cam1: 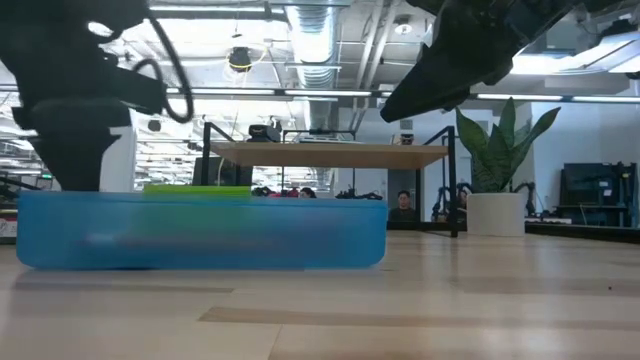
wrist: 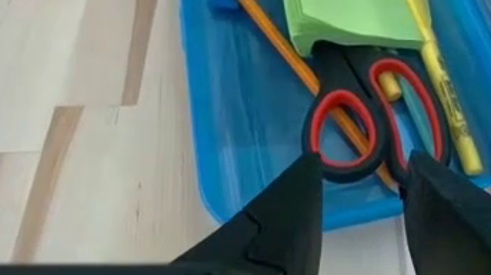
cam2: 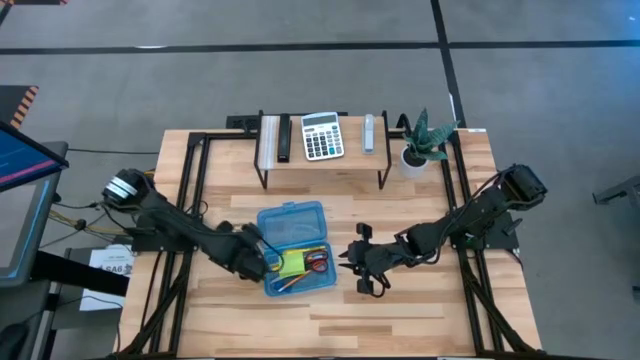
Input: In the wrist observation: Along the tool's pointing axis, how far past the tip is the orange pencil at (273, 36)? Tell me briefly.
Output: Close to 16.1 cm.
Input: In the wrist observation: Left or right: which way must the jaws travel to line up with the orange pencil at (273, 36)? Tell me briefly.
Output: Left, no doubt.
